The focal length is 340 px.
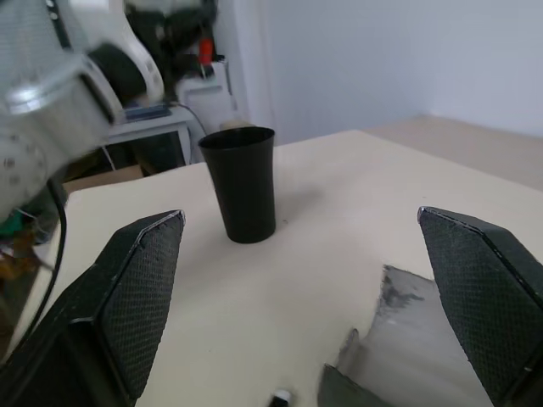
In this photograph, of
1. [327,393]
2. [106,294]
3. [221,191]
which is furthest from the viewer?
[221,191]

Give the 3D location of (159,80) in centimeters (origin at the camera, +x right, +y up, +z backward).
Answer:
(-8.5, 9.7, -26.3)

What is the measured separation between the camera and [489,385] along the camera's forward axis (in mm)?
68

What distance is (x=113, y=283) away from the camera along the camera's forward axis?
0.06 m

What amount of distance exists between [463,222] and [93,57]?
0.26 m

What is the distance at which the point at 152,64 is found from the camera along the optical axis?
254mm

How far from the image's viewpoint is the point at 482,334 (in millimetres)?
70

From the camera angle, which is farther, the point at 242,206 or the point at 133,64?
the point at 242,206

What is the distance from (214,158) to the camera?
311 millimetres

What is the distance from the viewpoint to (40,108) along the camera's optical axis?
0.21 metres

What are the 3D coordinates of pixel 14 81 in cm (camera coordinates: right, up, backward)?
(-16.5, 7.9, -21.6)

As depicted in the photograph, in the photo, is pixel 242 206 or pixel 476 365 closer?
pixel 476 365

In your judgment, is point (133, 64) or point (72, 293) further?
point (133, 64)

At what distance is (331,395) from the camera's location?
18.5 cm

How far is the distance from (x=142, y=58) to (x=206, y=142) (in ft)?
0.43

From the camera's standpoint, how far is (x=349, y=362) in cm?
22.0

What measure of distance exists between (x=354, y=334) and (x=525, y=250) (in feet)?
0.56

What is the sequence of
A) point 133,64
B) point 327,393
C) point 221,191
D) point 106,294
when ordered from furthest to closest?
point 221,191 → point 133,64 → point 327,393 → point 106,294

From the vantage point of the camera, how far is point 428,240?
0.313 ft

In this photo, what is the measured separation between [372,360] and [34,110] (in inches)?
10.84

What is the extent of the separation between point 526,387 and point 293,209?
37.8 centimetres

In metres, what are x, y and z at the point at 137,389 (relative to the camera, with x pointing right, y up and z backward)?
(-0.026, -0.038, -0.067)

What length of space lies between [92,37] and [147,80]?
0.148ft
